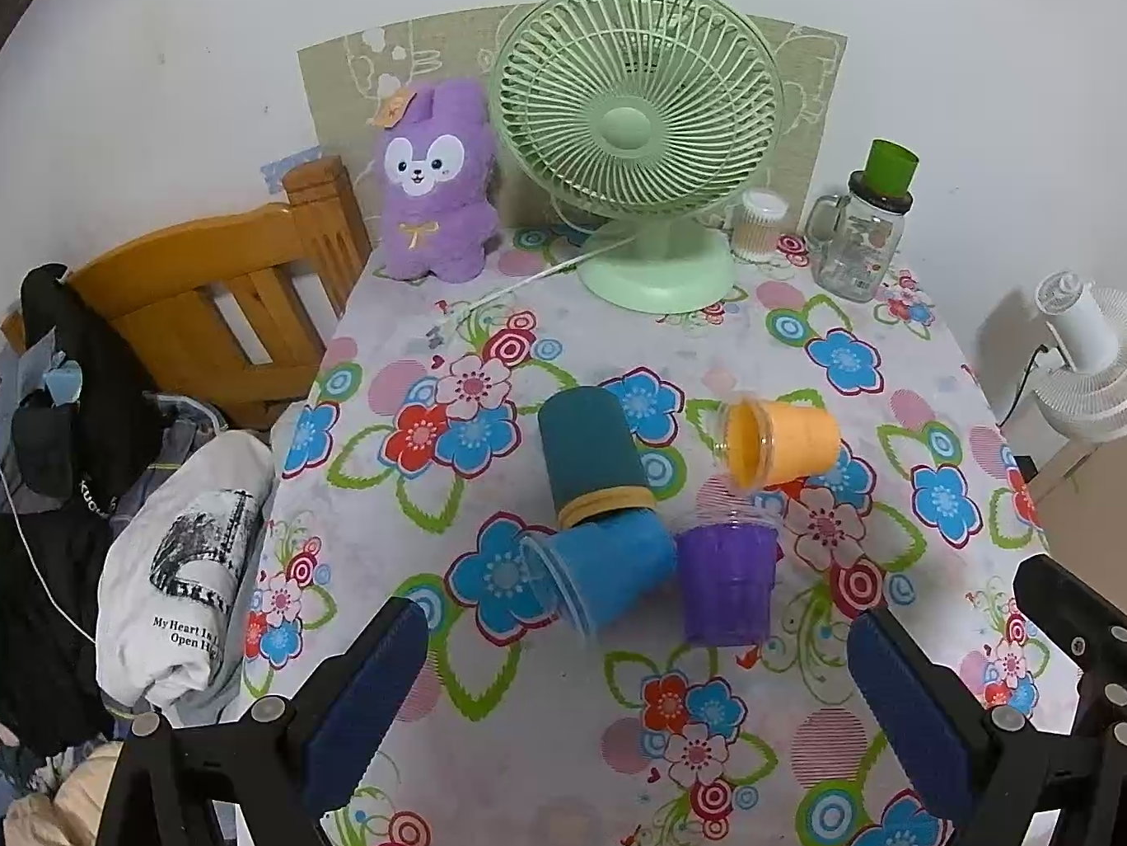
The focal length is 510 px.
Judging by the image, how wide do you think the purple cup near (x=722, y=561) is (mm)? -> Approx. 58 mm.
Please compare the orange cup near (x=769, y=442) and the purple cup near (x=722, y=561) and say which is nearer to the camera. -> The purple cup.
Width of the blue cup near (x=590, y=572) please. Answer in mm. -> Approx. 62 mm.
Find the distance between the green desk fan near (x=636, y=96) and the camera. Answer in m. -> Approx. 0.27 m.
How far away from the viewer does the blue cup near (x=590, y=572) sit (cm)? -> Approx. 28 cm.
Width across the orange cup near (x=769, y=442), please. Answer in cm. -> Approx. 6 cm.
